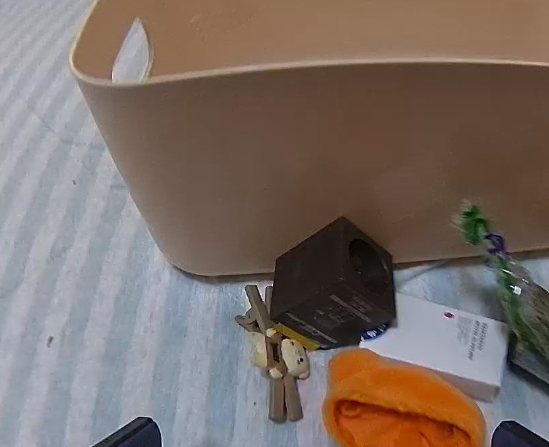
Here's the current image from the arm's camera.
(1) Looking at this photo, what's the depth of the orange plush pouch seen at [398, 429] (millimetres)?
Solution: 170 mm
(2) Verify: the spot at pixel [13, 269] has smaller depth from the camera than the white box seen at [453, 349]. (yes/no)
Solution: no
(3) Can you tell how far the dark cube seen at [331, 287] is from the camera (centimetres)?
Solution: 18.0 cm
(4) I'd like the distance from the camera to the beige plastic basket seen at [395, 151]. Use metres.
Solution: 0.168 m
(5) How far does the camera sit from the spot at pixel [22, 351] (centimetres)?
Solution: 21.4 cm
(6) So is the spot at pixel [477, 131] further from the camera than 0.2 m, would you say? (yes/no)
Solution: no
